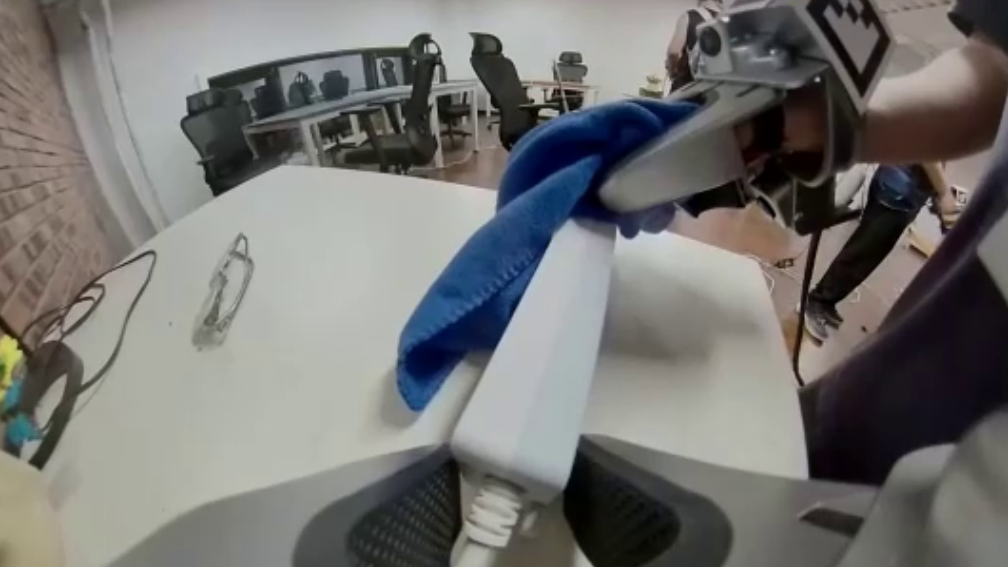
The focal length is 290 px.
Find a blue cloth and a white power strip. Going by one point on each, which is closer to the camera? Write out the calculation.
Blue cloth: at (504, 227), depth ~ 13.0 cm
White power strip: at (542, 341), depth ~ 9.7 cm
Compare the depths: 9.7 < 13.0
Answer: white power strip
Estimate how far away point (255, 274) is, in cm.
20.9
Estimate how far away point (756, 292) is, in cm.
20.0
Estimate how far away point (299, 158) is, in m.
2.473
